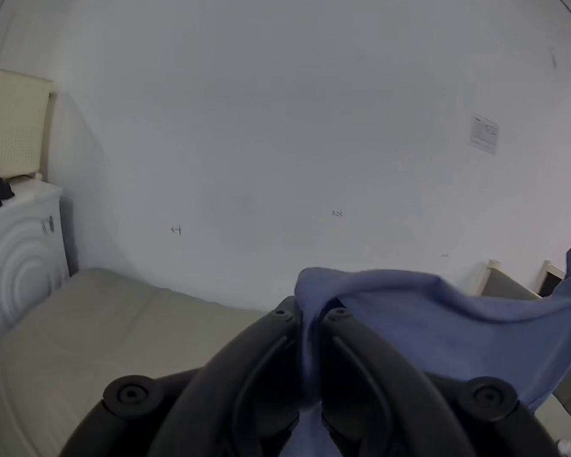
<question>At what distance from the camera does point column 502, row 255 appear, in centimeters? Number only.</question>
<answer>103.4</answer>
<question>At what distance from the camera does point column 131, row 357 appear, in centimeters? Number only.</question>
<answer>62.6</answer>
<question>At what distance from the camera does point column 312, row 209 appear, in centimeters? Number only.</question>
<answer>93.8</answer>
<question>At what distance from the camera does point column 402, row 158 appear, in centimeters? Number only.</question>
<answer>86.8</answer>
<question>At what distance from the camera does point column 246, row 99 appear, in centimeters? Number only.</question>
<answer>80.7</answer>
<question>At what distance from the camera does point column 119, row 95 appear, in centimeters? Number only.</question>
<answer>79.0</answer>
